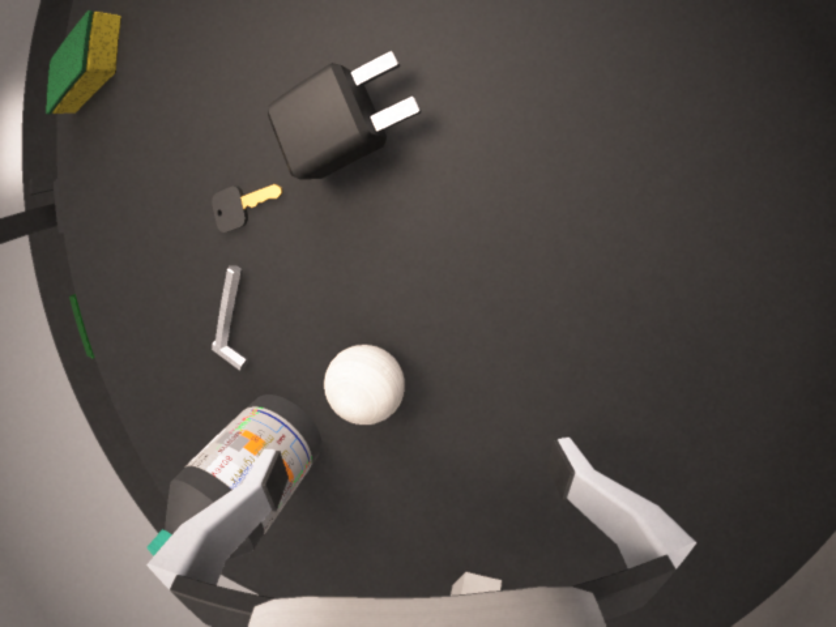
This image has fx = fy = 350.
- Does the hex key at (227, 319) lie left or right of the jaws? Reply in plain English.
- To bring the tool in line with the hex key at (227, 319), nudge it left.
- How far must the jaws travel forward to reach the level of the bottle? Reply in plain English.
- Counting only the direction the gripper points, the bottle is ahead of the jaw tips by 2.9 cm.
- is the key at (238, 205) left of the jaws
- Yep.
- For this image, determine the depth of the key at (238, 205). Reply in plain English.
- From the viewpoint of this photo, the key at (238, 205) is 16.1 cm away.
